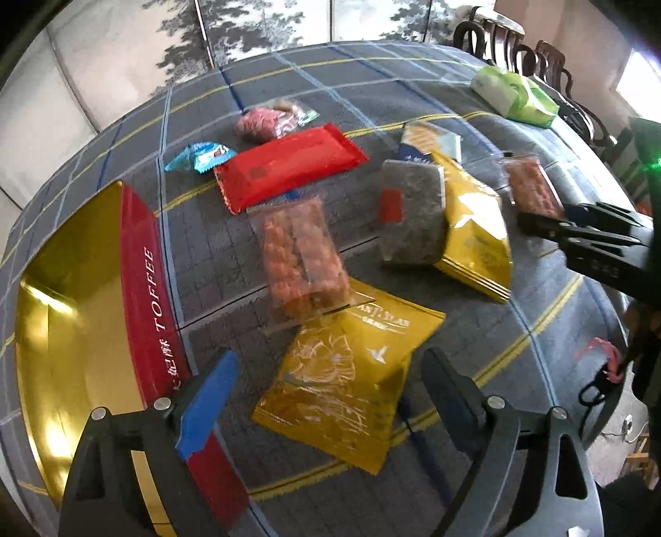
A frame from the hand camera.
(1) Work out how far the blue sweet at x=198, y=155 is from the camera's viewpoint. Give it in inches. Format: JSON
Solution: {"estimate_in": 7}
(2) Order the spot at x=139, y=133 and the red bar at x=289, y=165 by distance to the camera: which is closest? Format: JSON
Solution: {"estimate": "red bar at x=289, y=165"}
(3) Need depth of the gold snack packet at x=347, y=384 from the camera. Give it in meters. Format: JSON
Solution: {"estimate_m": 0.11}
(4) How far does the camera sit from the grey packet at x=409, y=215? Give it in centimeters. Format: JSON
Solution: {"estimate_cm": 13}
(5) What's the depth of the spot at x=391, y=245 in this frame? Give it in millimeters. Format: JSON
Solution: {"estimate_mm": 131}
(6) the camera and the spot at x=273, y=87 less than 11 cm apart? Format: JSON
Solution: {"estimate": false}
